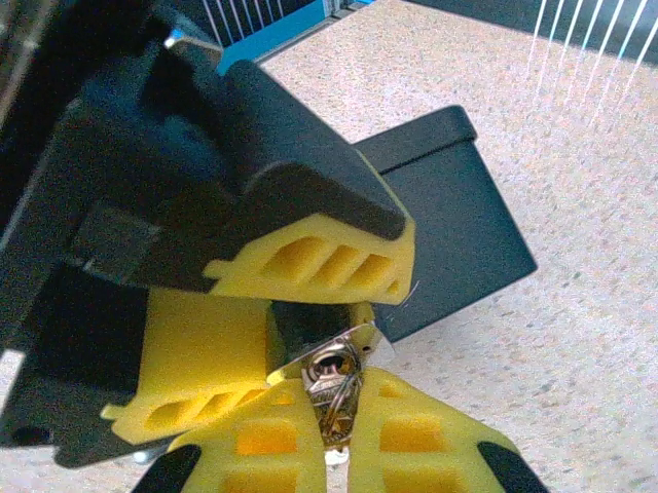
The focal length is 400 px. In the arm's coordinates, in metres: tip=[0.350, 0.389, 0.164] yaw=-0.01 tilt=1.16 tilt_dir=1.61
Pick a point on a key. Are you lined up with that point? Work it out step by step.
Key: pixel (330, 397)
Going straight down, the gripper lands: below the image
Error right in the image: about 0.000 m
Error up in the image: about -0.004 m
Image right, in the arm's axes = (cos(yaw), sin(yaw)) = (cos(-0.01), sin(-0.01)) = (1.000, -0.010)
Image up, in the arm's axes = (-sin(yaw), cos(yaw)) = (0.010, 1.000)
Move = error right * image right + error up * image up = 0.000 * (1.000, -0.010) + (-0.004) * (0.010, 1.000) = (0.000, -0.004) m
New position = tip + move = (0.350, 0.389) + (0.000, -0.004) = (0.350, 0.385) m
Length of the move = sqrt(0.000^2 + (-0.004)^2) = 0.004 m
Lined up (within 0.02 m)? 0.004 < 0.02, so yes
